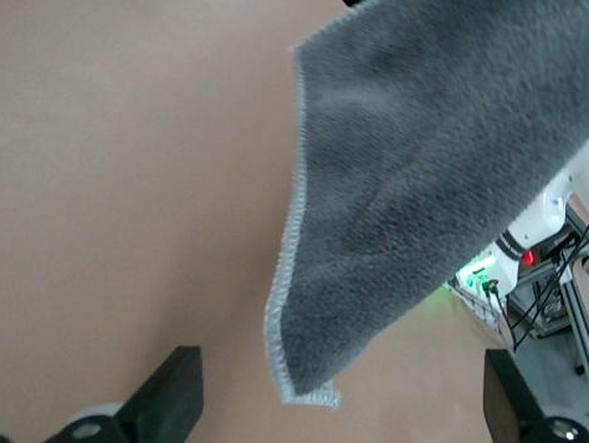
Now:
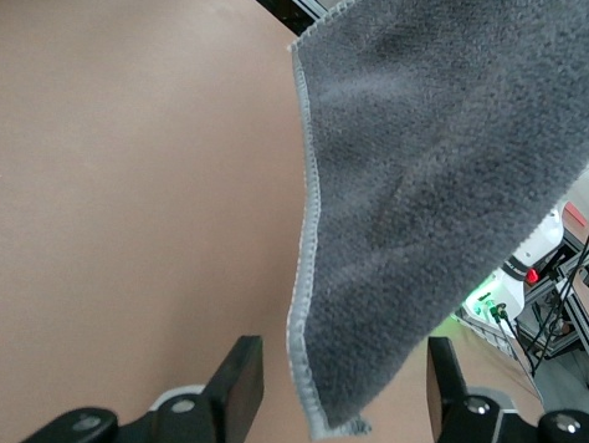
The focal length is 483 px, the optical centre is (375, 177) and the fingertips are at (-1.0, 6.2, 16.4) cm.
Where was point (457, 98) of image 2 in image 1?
[433, 123]
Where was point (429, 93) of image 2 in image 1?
[410, 113]
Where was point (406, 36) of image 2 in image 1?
[397, 56]
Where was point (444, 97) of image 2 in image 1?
[422, 119]
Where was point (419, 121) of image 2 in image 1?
[399, 138]
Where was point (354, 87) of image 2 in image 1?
[346, 98]
